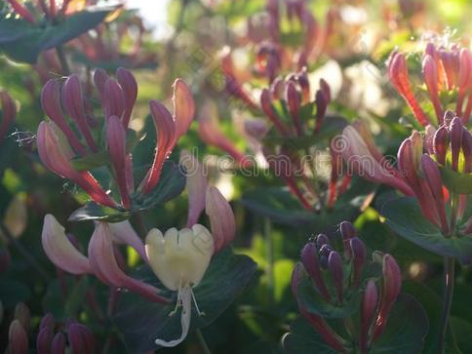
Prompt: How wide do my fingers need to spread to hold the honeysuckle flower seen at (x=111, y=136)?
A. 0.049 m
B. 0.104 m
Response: A

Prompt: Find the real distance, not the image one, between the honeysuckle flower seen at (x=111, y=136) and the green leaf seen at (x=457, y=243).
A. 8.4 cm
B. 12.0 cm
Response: B

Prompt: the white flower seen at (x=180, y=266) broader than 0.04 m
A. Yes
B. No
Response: B

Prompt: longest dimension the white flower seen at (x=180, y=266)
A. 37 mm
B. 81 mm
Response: A

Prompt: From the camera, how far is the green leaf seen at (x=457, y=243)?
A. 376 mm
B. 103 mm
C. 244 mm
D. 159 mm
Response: A

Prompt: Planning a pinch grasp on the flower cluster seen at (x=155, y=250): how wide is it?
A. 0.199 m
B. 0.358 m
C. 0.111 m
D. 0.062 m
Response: D

